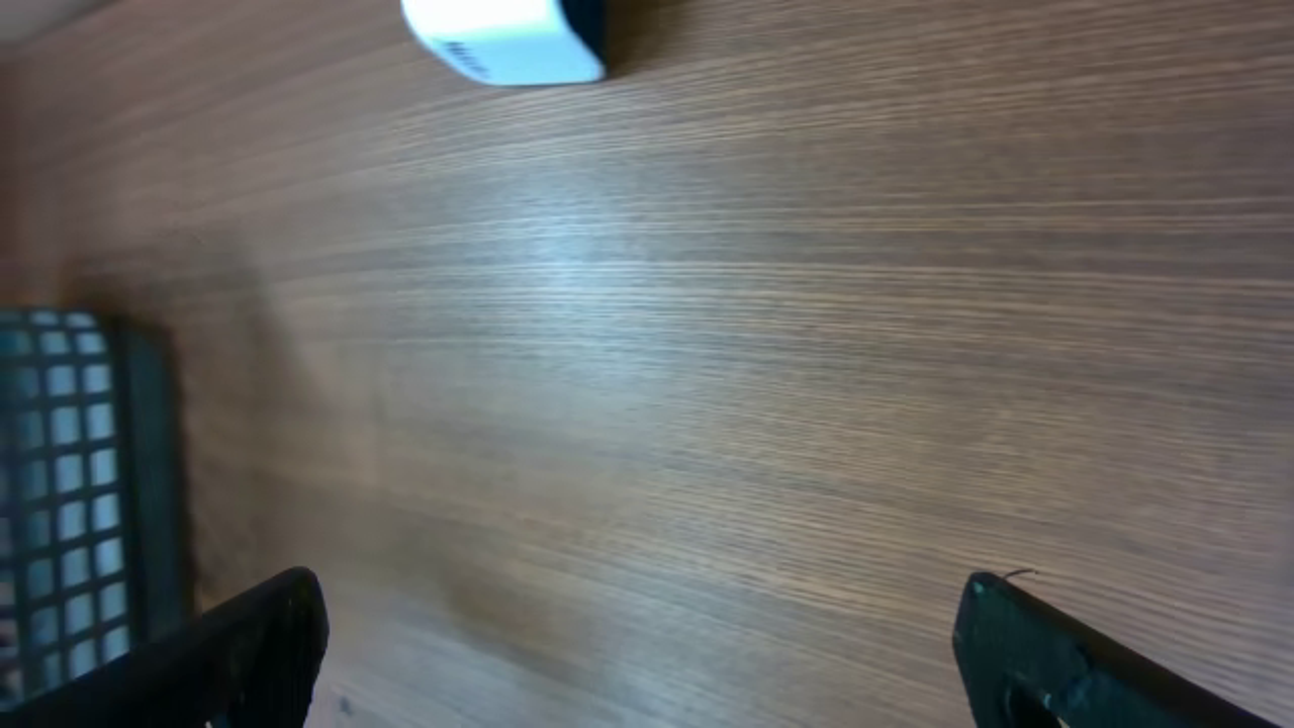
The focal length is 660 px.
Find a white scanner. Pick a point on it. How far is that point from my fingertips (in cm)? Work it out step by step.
Where the fingertips would meet: pixel (639, 603), depth ≈ 9.5 cm
White scanner: pixel (506, 37), depth ≈ 29.9 cm
Ahead = object depth − fingertip depth = 29.9 − 9.5 = 20.4 cm
Right of the fingertips ≈ -6.1 cm
Down from the fingertips ≈ -18.4 cm
Straight-line distance = √(ahead² + right² + down²) = √(20.4² + (-6.1)² + (-18.4)²) = 28.1 cm
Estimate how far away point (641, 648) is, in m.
0.34
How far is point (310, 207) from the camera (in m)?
0.45
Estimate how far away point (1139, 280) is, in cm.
23.1
